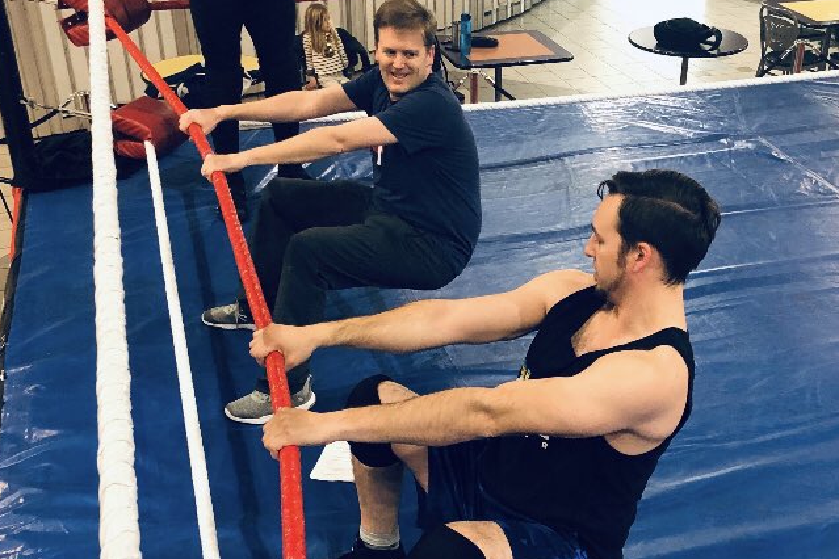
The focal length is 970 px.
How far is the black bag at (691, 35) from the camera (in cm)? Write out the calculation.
Edge pixels: (653, 34), (722, 36)
Actual size ≈ 36.5 cm
Size in pixels = √((722 − 653)² + (36 − 34)²) = 69 px
Distance from the camera = focal length × actual size / size in pixels = 970 × 36.5 / 69 = 513.1 cm
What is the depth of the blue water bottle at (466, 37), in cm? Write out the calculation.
Edge pixels: (466, 12), (466, 67)
Actual size ≈ 28.9 cm
Size in pixels = 67 − 12 = 55 px
Distance from the camera = focal length × actual size / size in pixels = 970 × 28.9 / 55 = 509.7 cm
